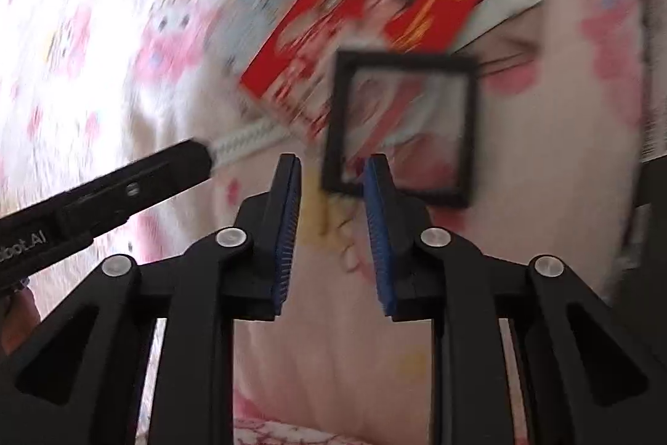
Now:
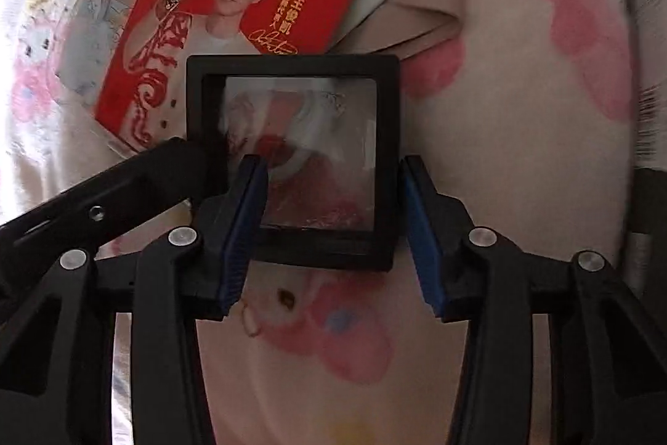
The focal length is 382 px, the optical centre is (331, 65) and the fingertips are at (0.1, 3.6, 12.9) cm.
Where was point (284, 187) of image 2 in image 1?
[398, 148]
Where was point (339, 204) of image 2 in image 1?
[437, 163]
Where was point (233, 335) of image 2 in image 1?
[329, 273]
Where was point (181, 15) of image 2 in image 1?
[335, 18]
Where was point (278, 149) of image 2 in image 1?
[399, 120]
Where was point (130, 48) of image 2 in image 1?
[285, 35]
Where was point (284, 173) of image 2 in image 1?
[400, 137]
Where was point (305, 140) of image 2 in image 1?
[420, 116]
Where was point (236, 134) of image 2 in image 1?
[366, 108]
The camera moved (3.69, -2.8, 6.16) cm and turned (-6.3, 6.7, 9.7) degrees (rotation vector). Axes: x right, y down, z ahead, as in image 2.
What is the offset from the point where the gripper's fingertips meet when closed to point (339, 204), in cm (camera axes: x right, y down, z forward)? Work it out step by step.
Match in image 1: (437, 163)
Lens distortion: small
Corrected for the turn = (437, 163) rotated by (6.3, -6.7, -9.7) degrees = (400, 103)
Disparity in y = 103 - 204 = -101 px
Pixels from centre = 103 - 65 = 38 px
Depth = (focal length · move down - pixels from centre · move ahead) / disparity = (382 · (-2.8) - 38 · 6.16) / (-101) = (-1069.6 - 234.08) / (-101) = -1303.68 / (-101) = 12.9 cm
Right of the camera ≈ 0.3 cm
Down from the camera ≈ 4.9 cm
From the fingertips = (right, down, depth) - fingertips = (0.3, 4.9, 12.9) - (0.1, 3.6, 12.9) = (0.2, 1.3, 0.0) cm
Is that point where the fingertips would close? maybe
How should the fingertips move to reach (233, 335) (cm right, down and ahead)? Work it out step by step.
Match in image 1: (329, 273)
Lens distortion: too large to triangulate
Depth ≈ 13.2 cm
Right of the camera ≈ -4.3 cm
Down from the camera ≈ 11.8 cm
From the fingertips = (right, down, depth) - fingertips = (-4.3, 11.8, 13.2) - (0.1, 3.6, 12.9) = (-4.4, 8.2, 0.3) cm
Is that point where the fingertips would close? no
